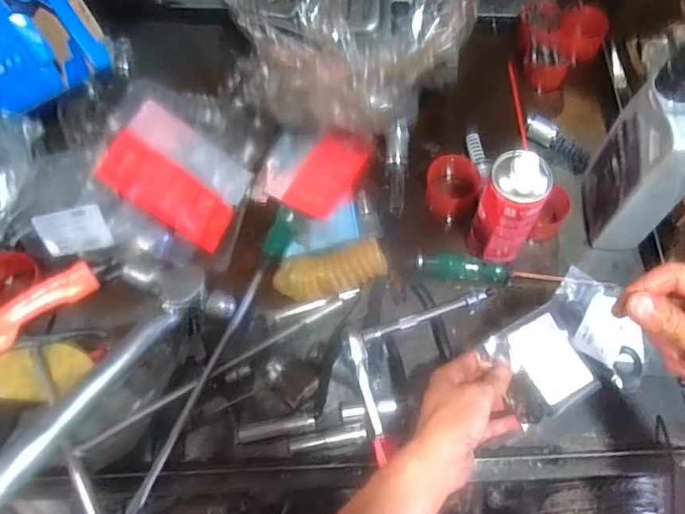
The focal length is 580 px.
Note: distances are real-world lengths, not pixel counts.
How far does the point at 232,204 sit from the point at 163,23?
343mm

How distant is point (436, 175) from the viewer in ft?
2.38

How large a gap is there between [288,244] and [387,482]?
32.5 centimetres

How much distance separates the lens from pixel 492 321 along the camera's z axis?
68.5 centimetres

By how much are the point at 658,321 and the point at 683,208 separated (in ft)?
1.71

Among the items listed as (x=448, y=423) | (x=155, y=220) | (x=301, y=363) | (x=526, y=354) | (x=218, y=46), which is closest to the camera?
(x=448, y=423)

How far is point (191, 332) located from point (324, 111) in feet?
0.98

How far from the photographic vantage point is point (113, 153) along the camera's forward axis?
26.02 inches

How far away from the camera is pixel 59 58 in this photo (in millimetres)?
700

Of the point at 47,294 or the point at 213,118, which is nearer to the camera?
the point at 47,294

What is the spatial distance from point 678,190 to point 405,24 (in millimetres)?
342

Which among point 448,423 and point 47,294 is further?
point 47,294

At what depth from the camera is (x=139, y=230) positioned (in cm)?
70.3

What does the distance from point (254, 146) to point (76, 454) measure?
419 millimetres

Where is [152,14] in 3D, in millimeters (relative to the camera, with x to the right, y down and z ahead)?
(-282, -364, 886)

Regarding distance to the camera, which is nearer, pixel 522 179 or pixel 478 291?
pixel 522 179

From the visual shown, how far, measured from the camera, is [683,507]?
134.8 centimetres

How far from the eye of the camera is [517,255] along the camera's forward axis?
69.8cm

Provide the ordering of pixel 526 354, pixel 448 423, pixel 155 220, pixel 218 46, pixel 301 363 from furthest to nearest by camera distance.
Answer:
pixel 218 46 → pixel 155 220 → pixel 301 363 → pixel 526 354 → pixel 448 423

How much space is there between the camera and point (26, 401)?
636 mm

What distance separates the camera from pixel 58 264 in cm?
71.4

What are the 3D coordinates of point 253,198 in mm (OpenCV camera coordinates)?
(-110, -75, 745)

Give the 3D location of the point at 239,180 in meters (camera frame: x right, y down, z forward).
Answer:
(-0.130, -0.099, 0.757)
